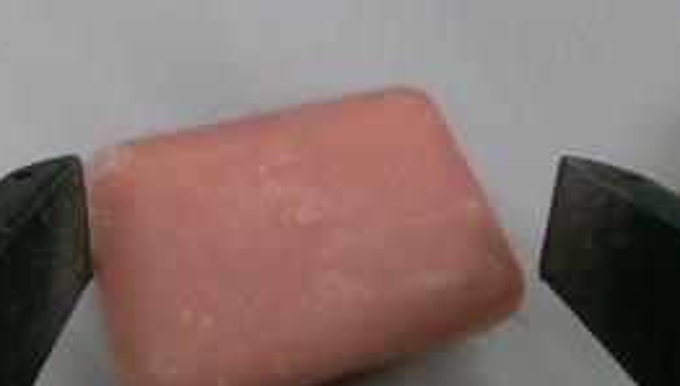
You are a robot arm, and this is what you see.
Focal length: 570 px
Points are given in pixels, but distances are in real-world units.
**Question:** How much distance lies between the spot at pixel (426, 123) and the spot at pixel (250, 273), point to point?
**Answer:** Approx. 1.7 in.

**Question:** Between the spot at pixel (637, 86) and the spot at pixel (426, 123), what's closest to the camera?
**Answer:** The spot at pixel (426, 123).

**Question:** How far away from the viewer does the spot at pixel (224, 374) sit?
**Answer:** Approx. 3.8 in.

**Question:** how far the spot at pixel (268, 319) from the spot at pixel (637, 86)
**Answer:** Approx. 5.4 in.

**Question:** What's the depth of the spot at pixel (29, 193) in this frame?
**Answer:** Approx. 2.9 in.

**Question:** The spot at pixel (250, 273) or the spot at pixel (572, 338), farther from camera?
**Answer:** The spot at pixel (572, 338).

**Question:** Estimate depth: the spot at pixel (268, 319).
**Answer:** Approx. 3.6 in.

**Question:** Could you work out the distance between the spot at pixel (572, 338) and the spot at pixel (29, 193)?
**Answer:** Approx. 4.6 in.

